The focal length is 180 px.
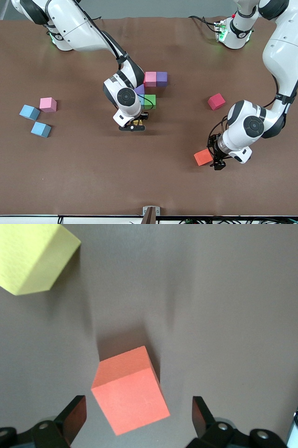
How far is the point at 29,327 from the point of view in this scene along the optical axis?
19.9 cm

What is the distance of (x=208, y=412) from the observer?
0.12m

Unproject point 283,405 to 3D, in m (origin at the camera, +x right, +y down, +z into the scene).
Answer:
(0.208, 0.106, 0.281)

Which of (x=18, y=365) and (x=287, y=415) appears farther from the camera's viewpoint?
(x=287, y=415)

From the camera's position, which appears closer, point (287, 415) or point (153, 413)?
point (153, 413)

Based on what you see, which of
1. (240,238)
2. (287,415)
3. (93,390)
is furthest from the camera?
(287,415)

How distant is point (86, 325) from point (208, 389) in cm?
18.4

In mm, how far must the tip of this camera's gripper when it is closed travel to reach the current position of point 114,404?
27

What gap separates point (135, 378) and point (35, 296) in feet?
0.45

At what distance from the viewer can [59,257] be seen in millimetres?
153

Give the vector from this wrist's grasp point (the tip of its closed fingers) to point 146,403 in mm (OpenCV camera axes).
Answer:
(7, 3, 14)

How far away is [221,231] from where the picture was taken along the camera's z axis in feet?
0.63

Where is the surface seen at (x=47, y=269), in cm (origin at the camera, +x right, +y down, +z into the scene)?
(-8.5, -5.6, 14.8)

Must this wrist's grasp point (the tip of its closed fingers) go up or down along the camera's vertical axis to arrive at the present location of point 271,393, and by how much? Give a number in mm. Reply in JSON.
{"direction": "down", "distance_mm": 22}

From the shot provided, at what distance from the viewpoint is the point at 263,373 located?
25.7 cm

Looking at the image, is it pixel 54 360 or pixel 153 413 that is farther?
pixel 54 360

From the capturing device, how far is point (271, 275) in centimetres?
21.3

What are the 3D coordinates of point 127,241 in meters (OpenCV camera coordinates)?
(-0.024, -0.099, 0.184)

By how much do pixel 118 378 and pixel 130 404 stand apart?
0.100ft

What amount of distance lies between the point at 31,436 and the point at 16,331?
14.4 cm

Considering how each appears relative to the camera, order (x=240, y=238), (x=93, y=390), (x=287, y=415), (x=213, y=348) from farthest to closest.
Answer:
(x=287, y=415), (x=213, y=348), (x=240, y=238), (x=93, y=390)

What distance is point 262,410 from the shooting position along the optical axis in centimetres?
27.9

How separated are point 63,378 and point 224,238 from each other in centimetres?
24.8

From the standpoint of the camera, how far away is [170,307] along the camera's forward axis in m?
0.21

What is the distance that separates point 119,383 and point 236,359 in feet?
0.54

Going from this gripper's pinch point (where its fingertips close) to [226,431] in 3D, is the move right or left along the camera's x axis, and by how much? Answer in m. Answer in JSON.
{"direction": "right", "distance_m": 0.053}

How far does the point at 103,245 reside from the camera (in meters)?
0.18
